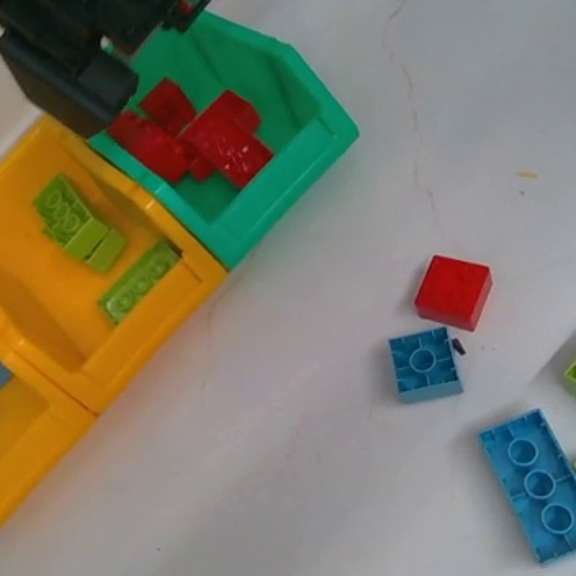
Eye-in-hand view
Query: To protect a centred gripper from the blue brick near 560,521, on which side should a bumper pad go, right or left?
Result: right
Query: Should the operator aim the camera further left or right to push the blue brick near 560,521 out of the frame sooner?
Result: left
